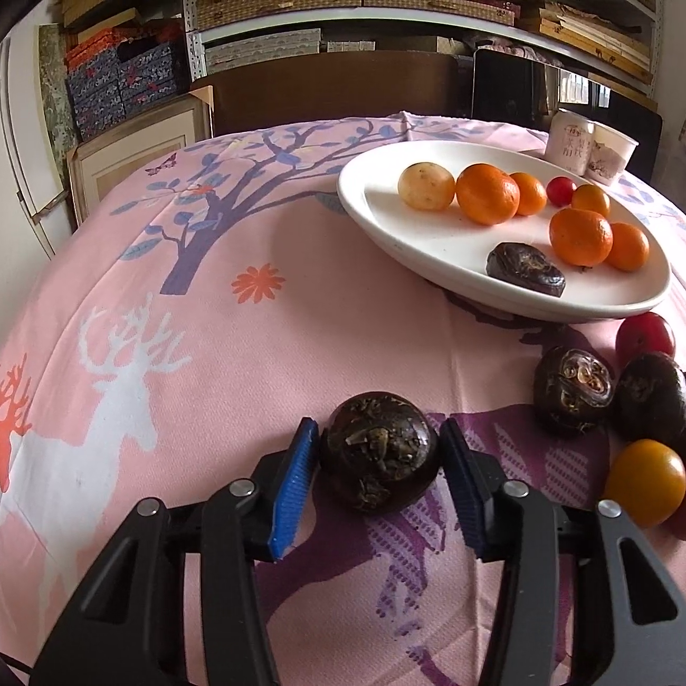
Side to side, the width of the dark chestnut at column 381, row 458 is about 3.9 cm.
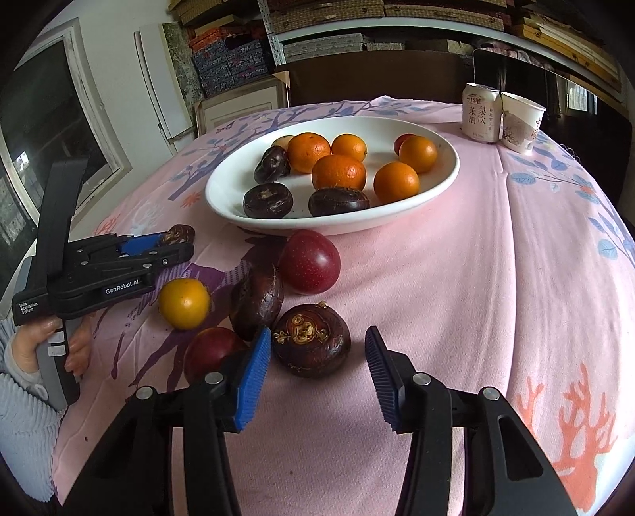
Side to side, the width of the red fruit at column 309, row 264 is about 3.6 cm.
